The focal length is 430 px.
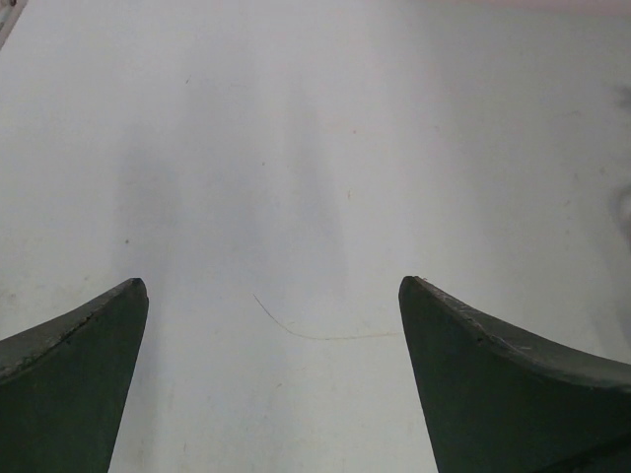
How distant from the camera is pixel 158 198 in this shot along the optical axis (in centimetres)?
29.7

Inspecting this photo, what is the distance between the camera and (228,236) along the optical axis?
29.0cm

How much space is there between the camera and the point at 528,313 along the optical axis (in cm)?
29.5

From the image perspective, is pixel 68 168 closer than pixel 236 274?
No

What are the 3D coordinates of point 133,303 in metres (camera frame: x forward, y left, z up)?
(0.129, 0.058, -0.021)

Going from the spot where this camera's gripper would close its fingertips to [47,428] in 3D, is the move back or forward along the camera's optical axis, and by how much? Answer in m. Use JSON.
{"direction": "back", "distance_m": 0.068}

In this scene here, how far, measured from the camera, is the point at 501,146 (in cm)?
38.1

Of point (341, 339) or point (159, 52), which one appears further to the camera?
point (159, 52)

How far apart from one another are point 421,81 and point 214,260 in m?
0.272

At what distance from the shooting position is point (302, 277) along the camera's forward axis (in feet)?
0.926

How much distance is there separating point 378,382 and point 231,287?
0.352ft

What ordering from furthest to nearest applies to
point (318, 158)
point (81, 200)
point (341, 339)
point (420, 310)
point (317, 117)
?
point (317, 117) > point (318, 158) > point (81, 200) > point (341, 339) > point (420, 310)

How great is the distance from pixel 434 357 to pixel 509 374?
3.8cm

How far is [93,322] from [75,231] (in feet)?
0.673

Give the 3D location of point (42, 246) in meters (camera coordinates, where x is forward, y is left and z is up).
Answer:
(0.263, 0.179, -0.007)

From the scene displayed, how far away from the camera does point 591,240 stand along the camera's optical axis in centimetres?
33.8

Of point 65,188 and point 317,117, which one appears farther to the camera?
point 317,117

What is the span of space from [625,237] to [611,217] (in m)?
0.019

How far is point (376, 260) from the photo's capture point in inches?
11.75

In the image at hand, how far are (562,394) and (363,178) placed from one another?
0.278 metres

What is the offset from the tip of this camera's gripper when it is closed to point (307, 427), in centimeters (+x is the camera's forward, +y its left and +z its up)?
(8.5, -1.0, -8.8)

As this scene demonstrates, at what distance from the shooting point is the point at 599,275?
1.057 ft

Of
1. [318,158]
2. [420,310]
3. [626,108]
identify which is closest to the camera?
[420,310]

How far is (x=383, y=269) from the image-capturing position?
0.969 feet

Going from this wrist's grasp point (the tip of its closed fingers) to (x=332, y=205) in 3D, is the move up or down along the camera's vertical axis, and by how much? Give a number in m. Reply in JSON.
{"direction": "up", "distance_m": 0.041}

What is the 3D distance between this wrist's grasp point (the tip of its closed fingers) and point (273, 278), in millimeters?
131

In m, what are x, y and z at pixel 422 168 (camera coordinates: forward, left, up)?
(0.353, -0.086, 0.056)
